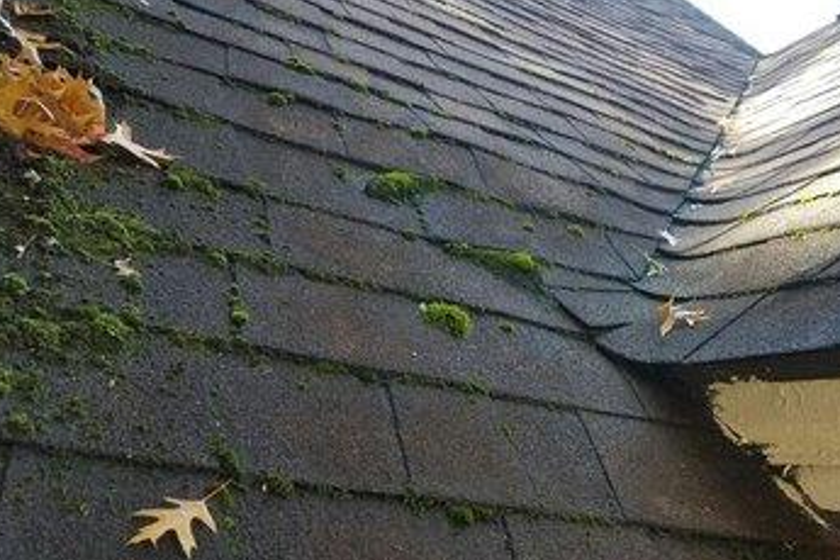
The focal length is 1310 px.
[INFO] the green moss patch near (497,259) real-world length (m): 0.12
